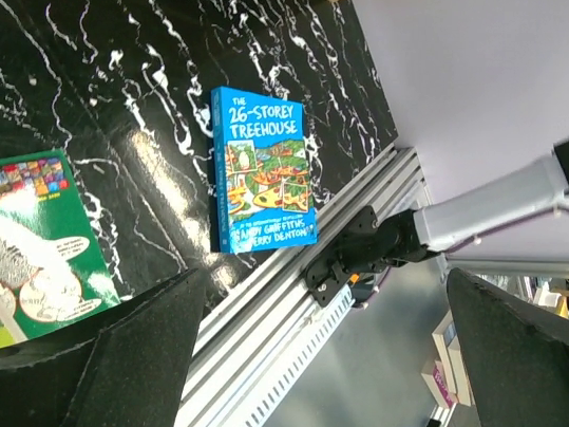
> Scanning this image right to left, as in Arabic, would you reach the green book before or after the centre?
after
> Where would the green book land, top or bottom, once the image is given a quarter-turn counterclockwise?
bottom
